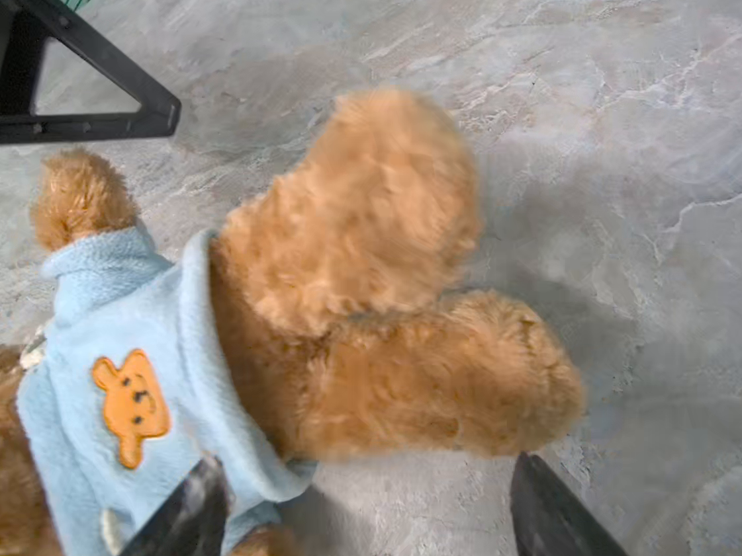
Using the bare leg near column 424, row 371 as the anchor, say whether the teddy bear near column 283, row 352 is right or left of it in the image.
Left
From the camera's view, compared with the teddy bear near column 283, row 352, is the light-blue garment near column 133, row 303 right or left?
Left
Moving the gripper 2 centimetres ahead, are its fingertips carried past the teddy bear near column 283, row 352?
No
